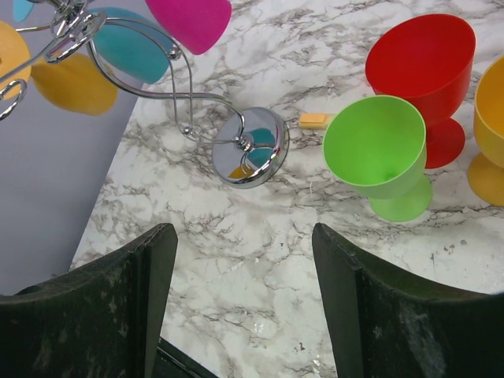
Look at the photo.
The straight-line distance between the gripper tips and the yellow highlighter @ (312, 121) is 14.1 in.
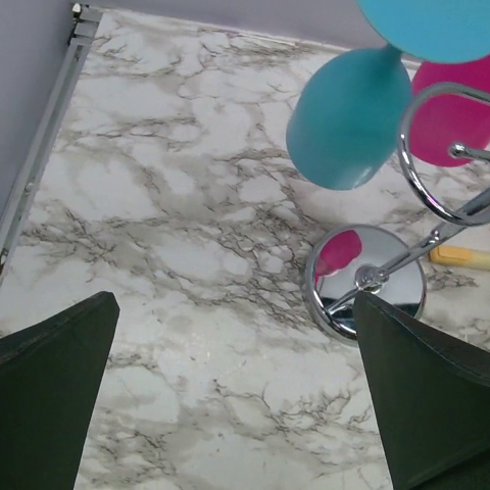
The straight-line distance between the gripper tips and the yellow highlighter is 16.3 in.
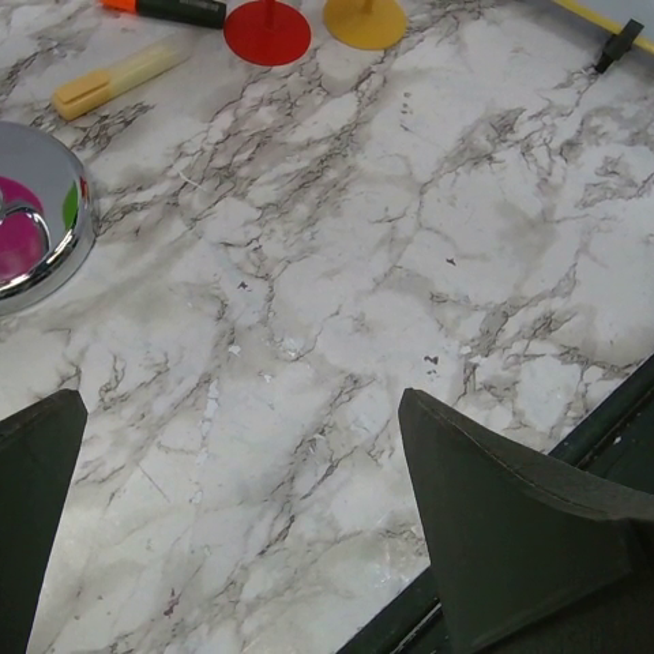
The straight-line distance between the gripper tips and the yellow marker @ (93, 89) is 13.6 in.
